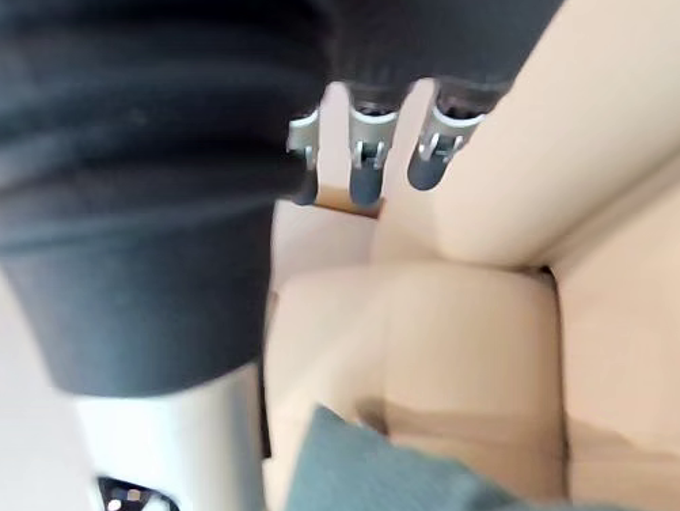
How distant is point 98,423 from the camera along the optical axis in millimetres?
89

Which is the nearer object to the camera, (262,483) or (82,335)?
(82,335)

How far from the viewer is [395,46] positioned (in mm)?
68

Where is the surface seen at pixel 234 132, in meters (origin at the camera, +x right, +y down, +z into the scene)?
(-0.016, -0.018, 0.062)

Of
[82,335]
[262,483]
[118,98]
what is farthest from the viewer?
[262,483]

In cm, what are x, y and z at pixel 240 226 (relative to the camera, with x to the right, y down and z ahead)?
(-1.8, -0.5, 7.1)

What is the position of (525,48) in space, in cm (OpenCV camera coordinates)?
(2.8, -3.1, 6.9)

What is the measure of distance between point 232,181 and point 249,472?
0.08 meters

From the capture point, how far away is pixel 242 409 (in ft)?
0.31

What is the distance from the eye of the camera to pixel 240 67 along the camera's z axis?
0.06m

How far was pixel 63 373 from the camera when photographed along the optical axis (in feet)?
0.27

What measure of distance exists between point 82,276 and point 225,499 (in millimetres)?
69

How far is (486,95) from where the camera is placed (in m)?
0.09

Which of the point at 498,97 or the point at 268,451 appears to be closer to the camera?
the point at 498,97

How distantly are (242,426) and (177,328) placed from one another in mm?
33

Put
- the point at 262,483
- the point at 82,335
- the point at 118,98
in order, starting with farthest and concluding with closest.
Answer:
the point at 262,483
the point at 82,335
the point at 118,98

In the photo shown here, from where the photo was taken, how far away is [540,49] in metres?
0.25

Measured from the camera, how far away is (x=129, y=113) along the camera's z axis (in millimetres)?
54

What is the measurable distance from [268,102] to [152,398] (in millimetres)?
67

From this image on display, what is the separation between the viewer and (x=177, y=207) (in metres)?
0.06

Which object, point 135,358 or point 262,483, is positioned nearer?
point 135,358

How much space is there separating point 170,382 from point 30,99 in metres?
0.06
